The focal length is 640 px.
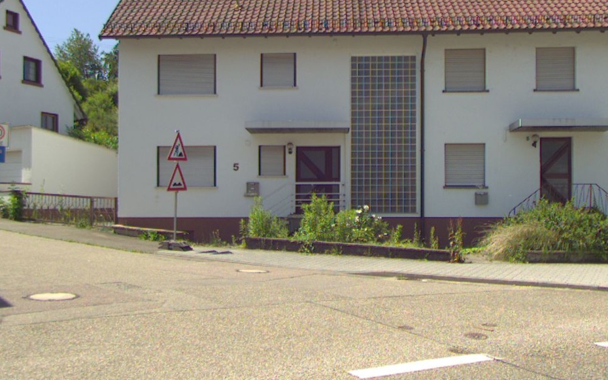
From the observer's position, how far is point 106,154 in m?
28.1

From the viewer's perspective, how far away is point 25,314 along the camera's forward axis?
7319 mm

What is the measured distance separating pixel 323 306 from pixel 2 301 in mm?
4046

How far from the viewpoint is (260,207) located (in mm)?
17812

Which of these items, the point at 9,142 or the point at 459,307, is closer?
the point at 459,307

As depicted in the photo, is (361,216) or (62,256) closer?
(62,256)

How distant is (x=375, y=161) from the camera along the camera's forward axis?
19.7 m

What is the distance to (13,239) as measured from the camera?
15560mm

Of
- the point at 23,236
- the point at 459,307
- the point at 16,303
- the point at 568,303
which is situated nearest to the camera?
the point at 16,303

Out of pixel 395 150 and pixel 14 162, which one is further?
pixel 14 162

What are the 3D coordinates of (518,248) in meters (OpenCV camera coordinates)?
(5.04, 1.32, 15.26)

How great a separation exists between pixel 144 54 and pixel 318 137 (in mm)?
5926

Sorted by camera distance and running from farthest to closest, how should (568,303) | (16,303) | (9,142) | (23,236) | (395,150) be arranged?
1. (9,142)
2. (395,150)
3. (23,236)
4. (568,303)
5. (16,303)

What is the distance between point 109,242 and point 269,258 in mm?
4625

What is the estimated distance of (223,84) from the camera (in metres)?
19.8

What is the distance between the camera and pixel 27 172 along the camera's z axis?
24457 millimetres

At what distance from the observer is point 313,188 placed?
18752 millimetres

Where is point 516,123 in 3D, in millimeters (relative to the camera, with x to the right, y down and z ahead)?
(6320, -1902, 19354)

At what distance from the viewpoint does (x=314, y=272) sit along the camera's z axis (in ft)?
41.7

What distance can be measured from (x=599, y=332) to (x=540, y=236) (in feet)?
27.7

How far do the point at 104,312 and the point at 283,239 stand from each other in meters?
9.57

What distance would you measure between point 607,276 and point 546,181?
7.75 metres

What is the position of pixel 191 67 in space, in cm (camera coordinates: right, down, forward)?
(-350, -363, 1994)
